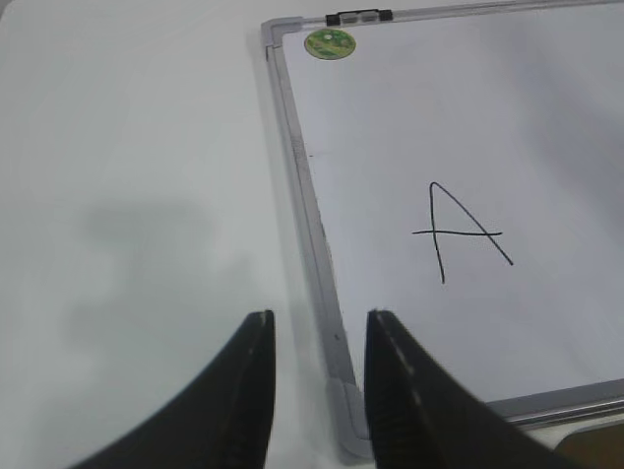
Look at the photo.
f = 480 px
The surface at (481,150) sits 45.4 cm from the camera.
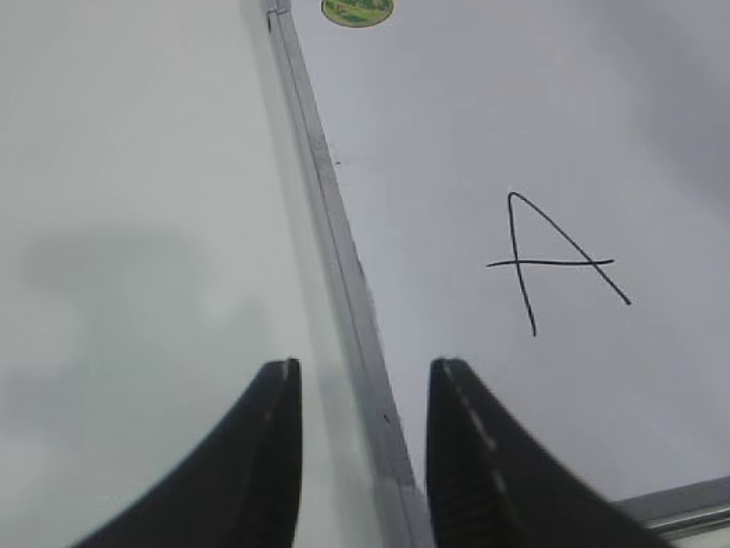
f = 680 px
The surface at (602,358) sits 36.7 cm from the camera.
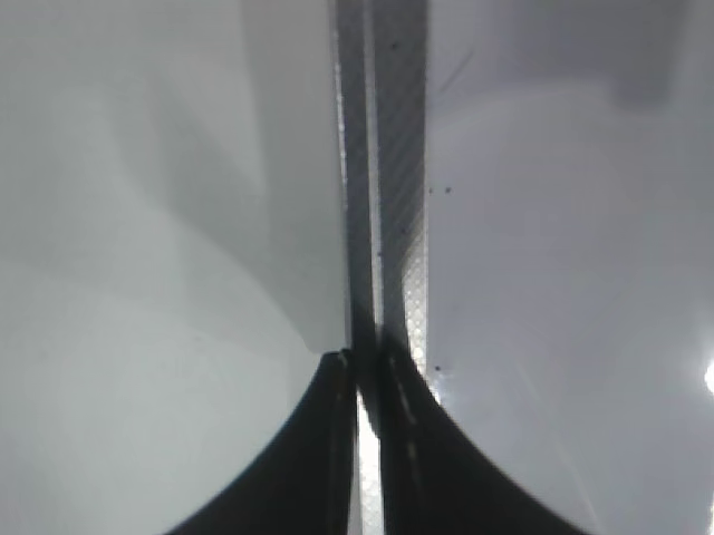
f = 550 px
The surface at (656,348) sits 13.6 cm from the camera.
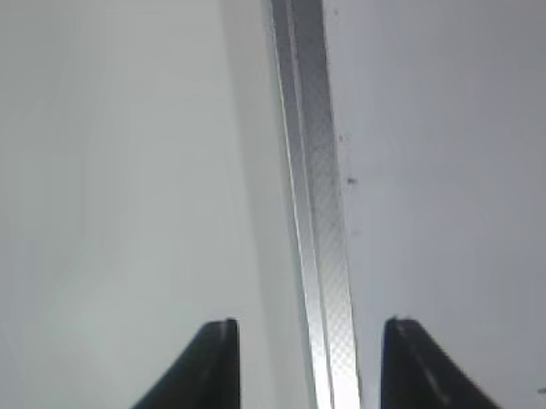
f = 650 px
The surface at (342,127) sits 23.0 cm from the camera.
